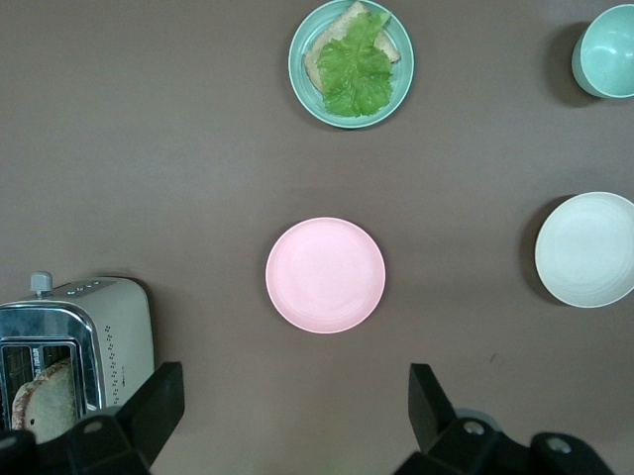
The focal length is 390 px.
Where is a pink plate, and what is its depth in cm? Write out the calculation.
Pixel: (324, 266)
Endpoints: (265, 275), (384, 275)
Size in pixels = 384 - 265 = 119 px
Actual size ≈ 20.0 cm
Distance from the camera = focal length × actual size / size in pixels = 390 × 20.0 / 119 = 65.5 cm
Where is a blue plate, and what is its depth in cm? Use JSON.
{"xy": [300, 49], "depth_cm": 60.6}
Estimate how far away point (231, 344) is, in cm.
67.4
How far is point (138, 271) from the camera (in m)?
0.66
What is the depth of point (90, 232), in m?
0.65
